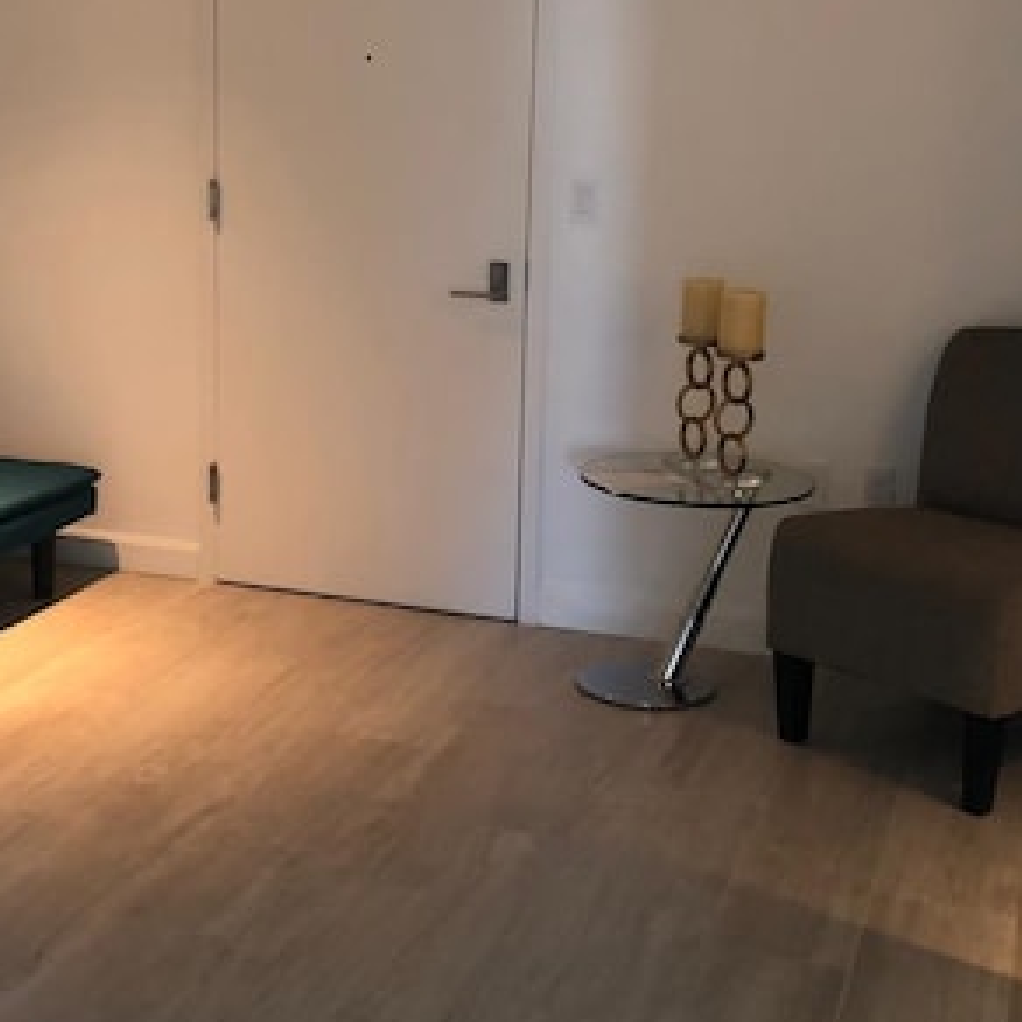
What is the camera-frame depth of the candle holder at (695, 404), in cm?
431.4
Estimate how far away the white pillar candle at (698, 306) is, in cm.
403.9
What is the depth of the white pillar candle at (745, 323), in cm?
392.4
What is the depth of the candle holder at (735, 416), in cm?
431.2
